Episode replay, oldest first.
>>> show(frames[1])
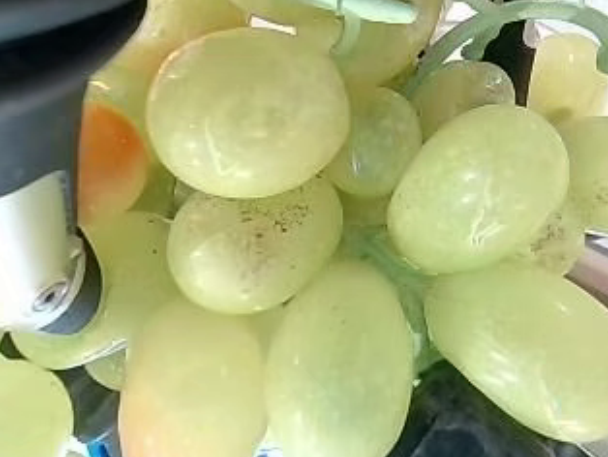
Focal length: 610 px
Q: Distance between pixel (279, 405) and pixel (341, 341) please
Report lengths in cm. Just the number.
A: 1.4
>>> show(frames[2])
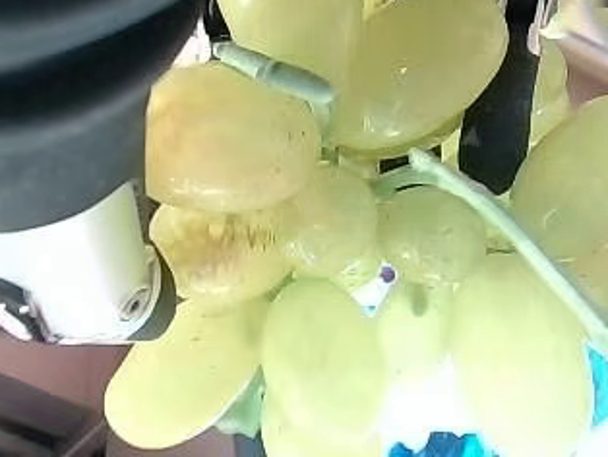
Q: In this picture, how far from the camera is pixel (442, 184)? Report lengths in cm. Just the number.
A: 11.7
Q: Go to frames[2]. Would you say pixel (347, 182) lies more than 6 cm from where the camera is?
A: Yes.
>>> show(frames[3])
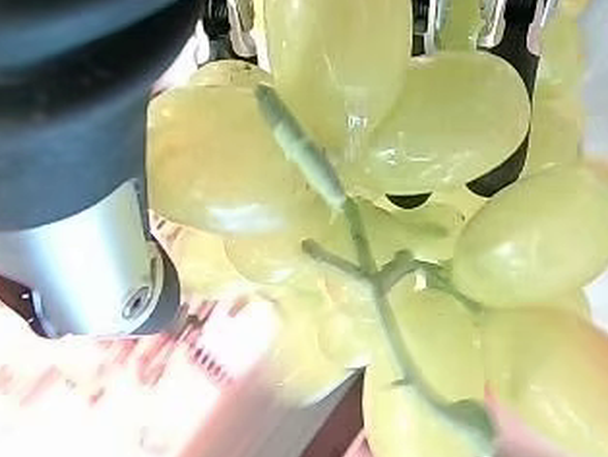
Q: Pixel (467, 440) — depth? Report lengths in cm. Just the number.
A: 12.8
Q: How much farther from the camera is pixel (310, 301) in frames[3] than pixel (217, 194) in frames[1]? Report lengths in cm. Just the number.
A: 3.2
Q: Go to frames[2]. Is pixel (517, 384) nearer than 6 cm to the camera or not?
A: No.
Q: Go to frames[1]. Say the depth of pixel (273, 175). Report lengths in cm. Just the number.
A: 9.2
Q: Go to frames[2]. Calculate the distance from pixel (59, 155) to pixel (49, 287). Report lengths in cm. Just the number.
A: 2.5
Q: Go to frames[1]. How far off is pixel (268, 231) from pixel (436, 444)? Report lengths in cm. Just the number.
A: 4.5
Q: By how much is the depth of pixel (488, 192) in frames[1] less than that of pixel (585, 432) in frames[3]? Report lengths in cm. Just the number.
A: 2.3
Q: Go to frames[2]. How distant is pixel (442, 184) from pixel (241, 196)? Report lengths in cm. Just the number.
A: 3.9
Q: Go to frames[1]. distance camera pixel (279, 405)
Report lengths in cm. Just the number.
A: 10.0
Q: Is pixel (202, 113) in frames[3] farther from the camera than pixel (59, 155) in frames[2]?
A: Yes.
